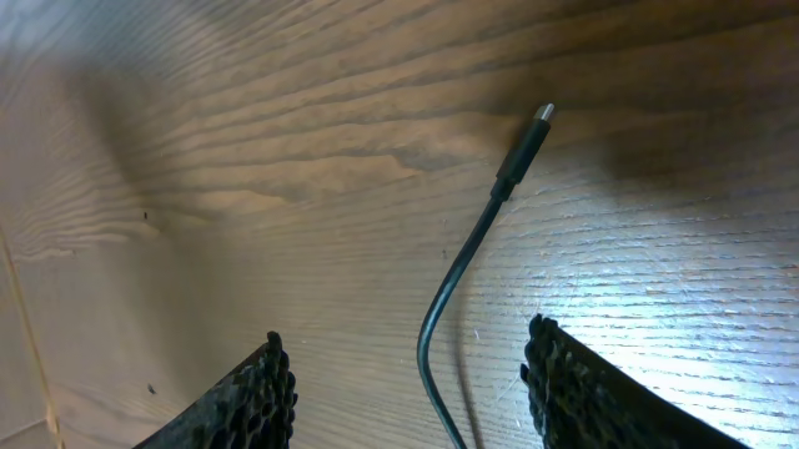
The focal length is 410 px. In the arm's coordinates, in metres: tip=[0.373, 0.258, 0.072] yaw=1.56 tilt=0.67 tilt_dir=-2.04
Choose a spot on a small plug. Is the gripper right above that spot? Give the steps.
Small plug: at (524, 144)
Spot straight below the gripper: (515, 285)
Error right in the image ≈ 0.004 m
Error up in the image ≈ 0.055 m
Image right, in the arm's axes = (cos(yaw), sin(yaw)) = (cos(1.56), sin(1.56)) = (0.011, 1.000)
Image up, in the arm's axes = (-sin(yaw), cos(yaw)) = (-1.000, 0.011)
Move = error right × image right + error up × image up = 0.004 × (0.011, 1.000) + 0.055 × (-1.000, 0.011) = (-0.055, 0.005) m
Target = tip + move = (0.373, 0.258) + (-0.055, 0.005) = (0.318, 0.263) m
Distance to move = √((-0.055)² + 0.005²) = 0.055 m
Lined up (within 0.02 m)? 0.055 ≥ 0.02, so no
